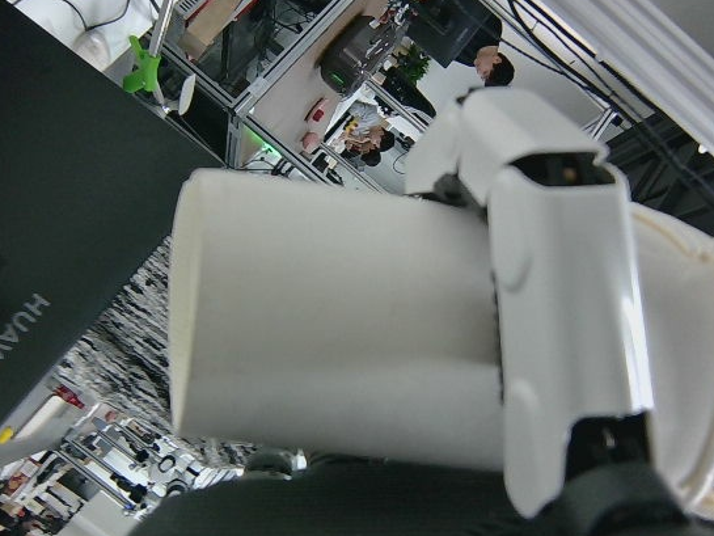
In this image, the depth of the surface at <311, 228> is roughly 10.8 centimetres.
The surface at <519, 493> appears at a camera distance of 8.8 centimetres.
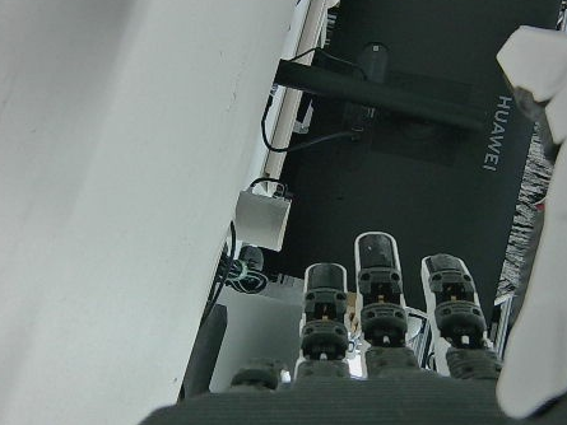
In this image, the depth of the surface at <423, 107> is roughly 74.8 centimetres.
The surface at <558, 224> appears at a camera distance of 10.7 centimetres.
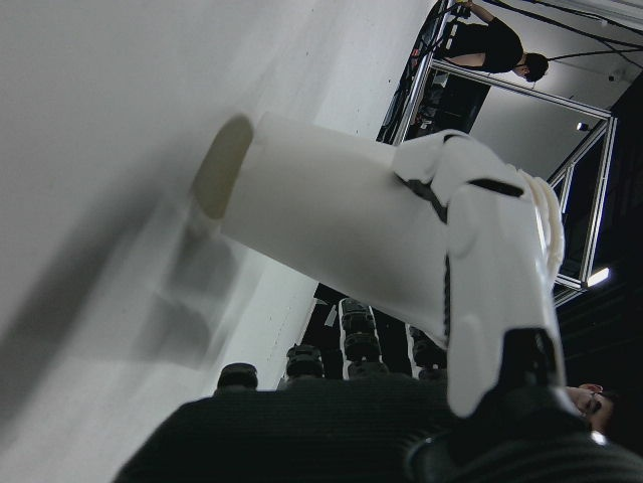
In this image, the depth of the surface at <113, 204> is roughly 12.3 centimetres.
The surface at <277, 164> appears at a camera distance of 16.3 centimetres.
